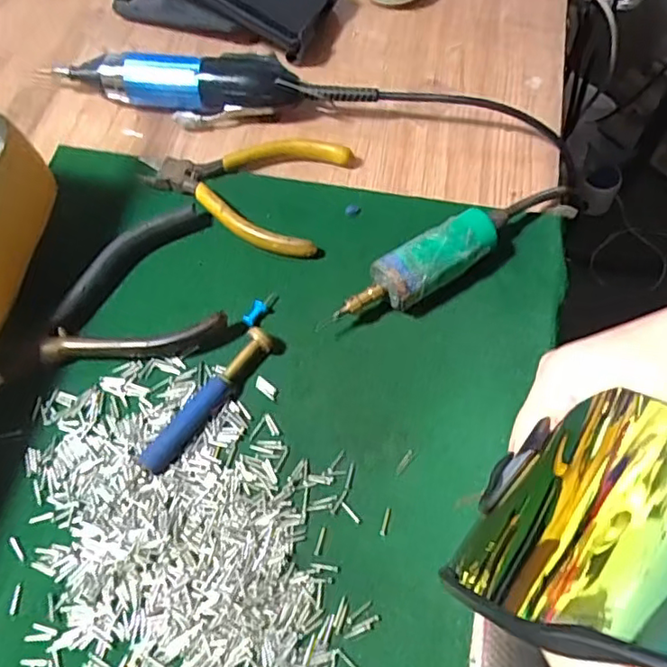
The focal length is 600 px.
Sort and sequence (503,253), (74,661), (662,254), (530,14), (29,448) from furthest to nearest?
(662,254)
(530,14)
(503,253)
(29,448)
(74,661)

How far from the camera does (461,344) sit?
309 mm

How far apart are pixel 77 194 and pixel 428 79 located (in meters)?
0.236

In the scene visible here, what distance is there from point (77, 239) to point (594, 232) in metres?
1.166

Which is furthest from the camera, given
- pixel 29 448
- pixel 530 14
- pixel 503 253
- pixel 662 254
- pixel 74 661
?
pixel 662 254

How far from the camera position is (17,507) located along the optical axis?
0.278 m

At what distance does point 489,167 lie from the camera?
1.200 feet

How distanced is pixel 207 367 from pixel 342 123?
0.185m

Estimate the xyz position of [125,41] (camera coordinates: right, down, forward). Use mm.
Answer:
(-148, -208, 428)

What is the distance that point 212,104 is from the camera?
1.240 feet

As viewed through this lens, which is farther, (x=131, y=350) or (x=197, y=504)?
(x=131, y=350)

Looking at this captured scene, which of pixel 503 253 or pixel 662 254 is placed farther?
pixel 662 254

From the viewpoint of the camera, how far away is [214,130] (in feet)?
1.266

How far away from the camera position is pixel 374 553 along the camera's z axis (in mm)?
264

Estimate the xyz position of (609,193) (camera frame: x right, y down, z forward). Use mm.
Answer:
(556, -282, 1207)

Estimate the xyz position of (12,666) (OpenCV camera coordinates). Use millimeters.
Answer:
(-134, 138, 249)

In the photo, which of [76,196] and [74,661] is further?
[76,196]

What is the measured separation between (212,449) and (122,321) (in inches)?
3.67

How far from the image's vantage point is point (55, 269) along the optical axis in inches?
13.25

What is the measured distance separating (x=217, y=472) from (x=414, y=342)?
11.8 centimetres

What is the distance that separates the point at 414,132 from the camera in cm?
37.8

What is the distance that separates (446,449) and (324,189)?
6.66 inches

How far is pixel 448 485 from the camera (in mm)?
277
